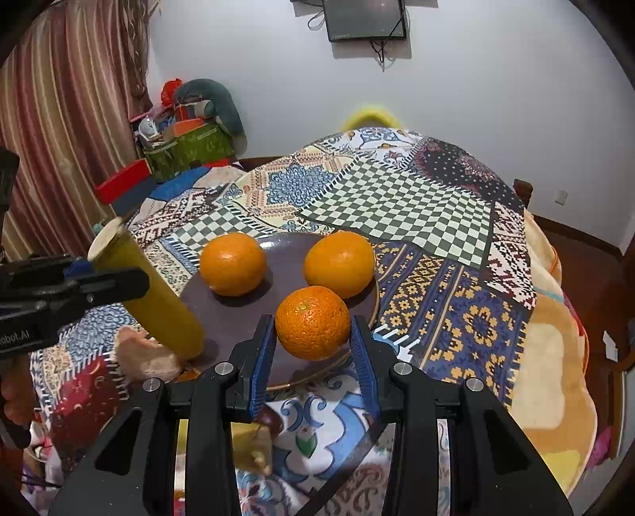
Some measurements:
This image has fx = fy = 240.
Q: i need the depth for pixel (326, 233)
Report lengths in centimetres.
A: 32.6 centimetres
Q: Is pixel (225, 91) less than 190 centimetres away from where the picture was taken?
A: yes
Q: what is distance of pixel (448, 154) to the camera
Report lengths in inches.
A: 16.8 inches
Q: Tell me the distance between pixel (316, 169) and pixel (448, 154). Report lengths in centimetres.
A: 28.7 centimetres
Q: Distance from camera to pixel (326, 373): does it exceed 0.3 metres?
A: no
